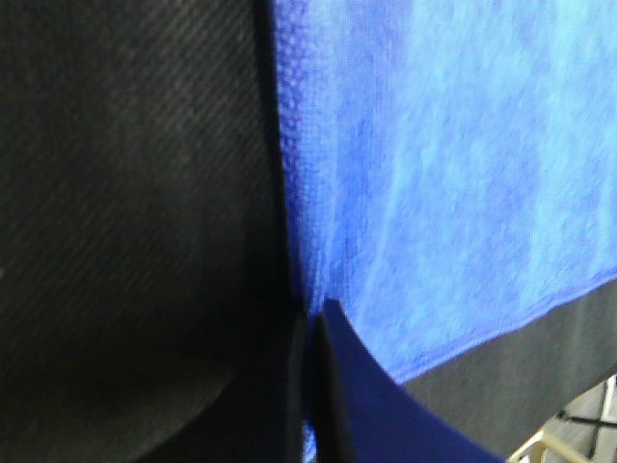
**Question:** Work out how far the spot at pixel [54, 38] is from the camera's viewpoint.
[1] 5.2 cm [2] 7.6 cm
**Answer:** 2

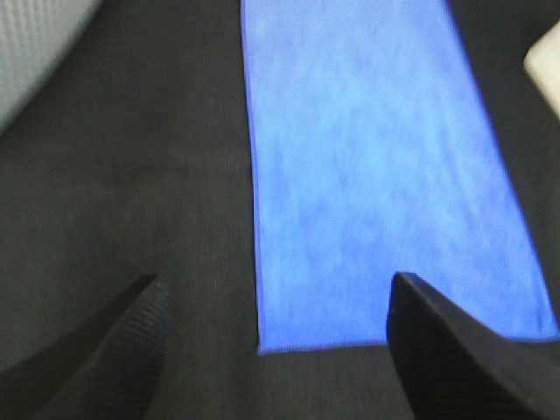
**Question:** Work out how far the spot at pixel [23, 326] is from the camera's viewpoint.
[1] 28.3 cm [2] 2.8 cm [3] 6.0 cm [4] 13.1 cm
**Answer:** 1

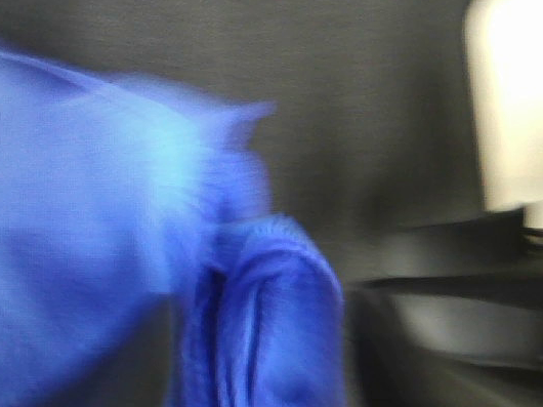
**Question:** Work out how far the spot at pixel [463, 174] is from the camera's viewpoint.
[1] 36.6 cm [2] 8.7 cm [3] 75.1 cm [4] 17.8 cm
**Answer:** 1

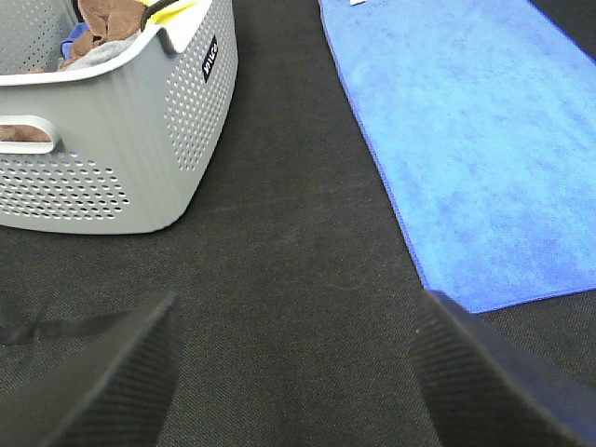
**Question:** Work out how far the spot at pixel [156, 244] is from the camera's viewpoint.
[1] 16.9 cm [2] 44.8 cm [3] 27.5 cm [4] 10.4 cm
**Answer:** 2

